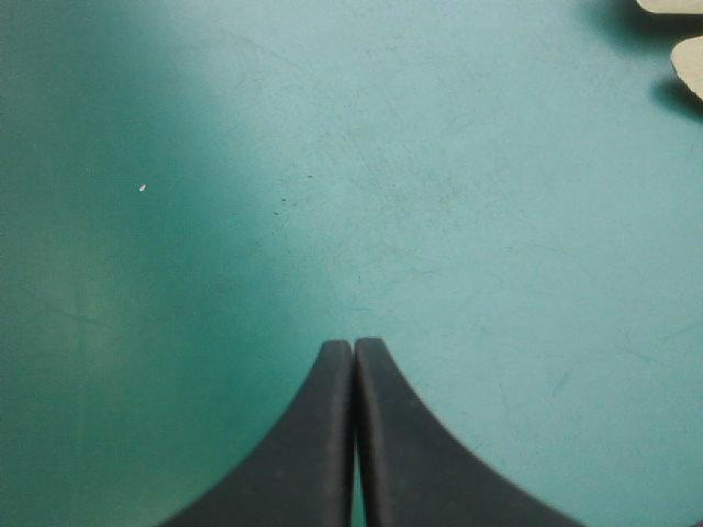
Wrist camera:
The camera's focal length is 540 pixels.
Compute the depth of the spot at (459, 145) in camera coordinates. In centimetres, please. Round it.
45
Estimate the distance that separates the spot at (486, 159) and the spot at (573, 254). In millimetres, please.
101
